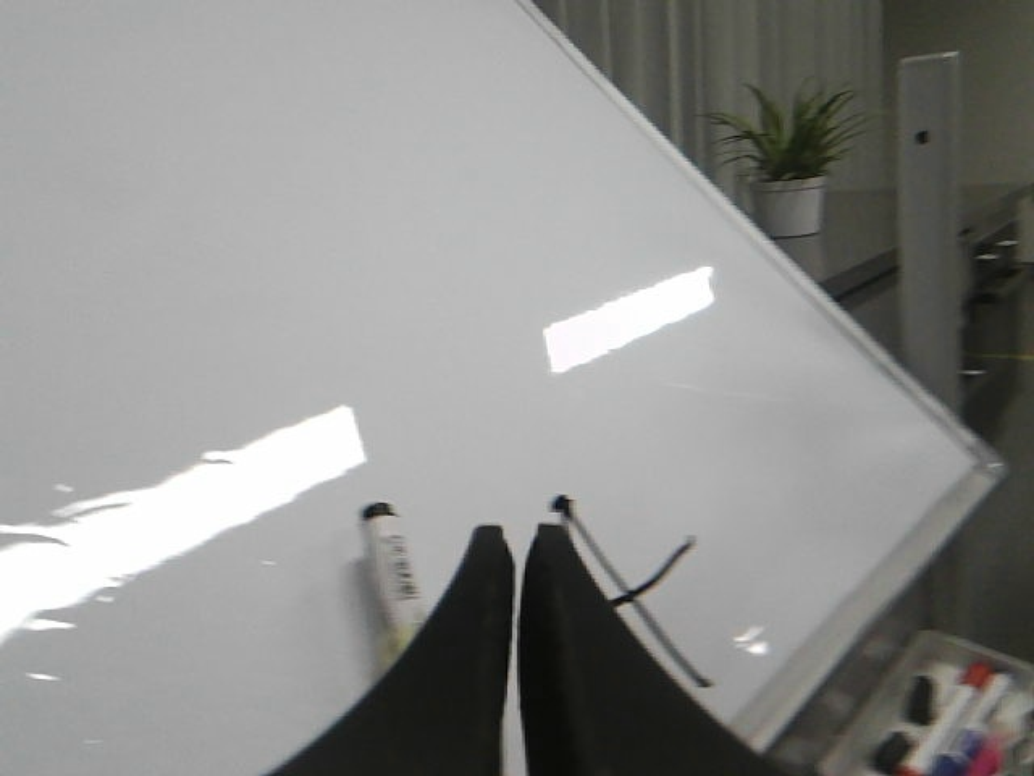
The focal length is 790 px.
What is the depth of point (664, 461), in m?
0.43
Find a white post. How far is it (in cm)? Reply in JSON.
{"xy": [929, 212], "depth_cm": 57.3}
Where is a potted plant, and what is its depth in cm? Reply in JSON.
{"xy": [790, 162], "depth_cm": 187.1}
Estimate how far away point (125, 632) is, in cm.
26.8
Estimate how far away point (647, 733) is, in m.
0.07
